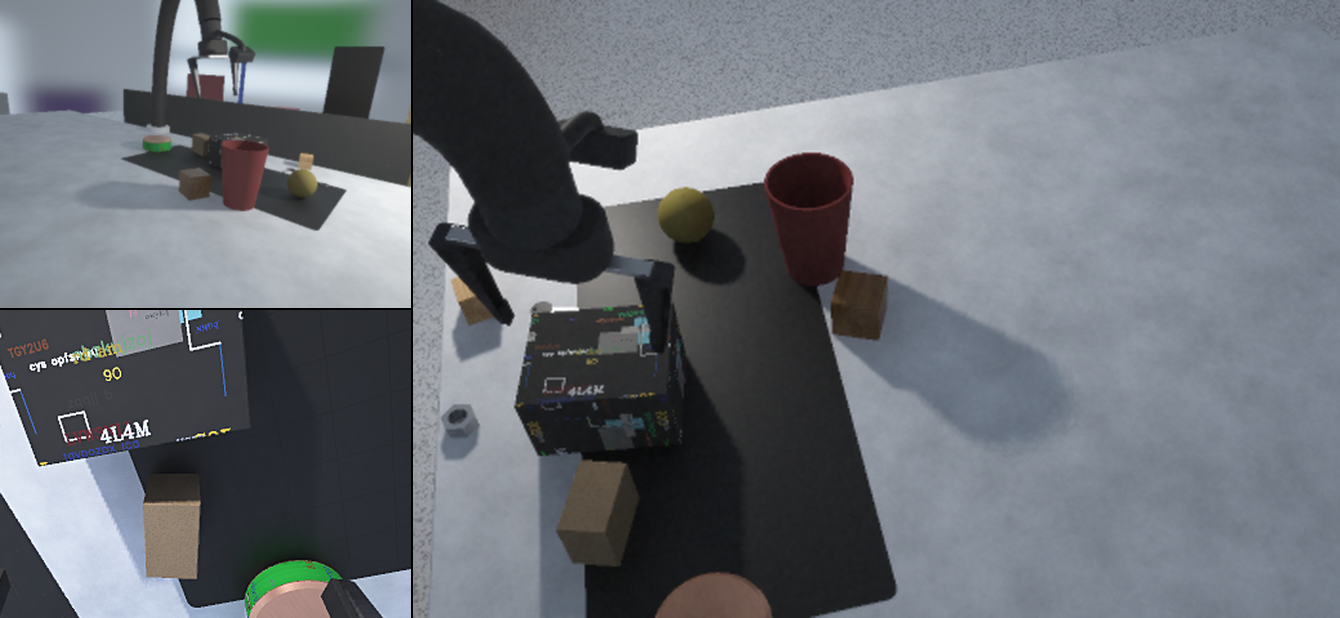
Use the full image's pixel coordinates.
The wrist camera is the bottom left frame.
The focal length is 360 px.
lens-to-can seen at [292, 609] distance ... 28.9 centimetres.
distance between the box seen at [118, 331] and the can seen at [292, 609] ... 23.8 centimetres.
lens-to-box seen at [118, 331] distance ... 17.7 centimetres.
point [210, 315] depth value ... 17.7 centimetres.
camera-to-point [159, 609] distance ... 33.1 centimetres.
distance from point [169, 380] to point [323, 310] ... 11.7 centimetres.
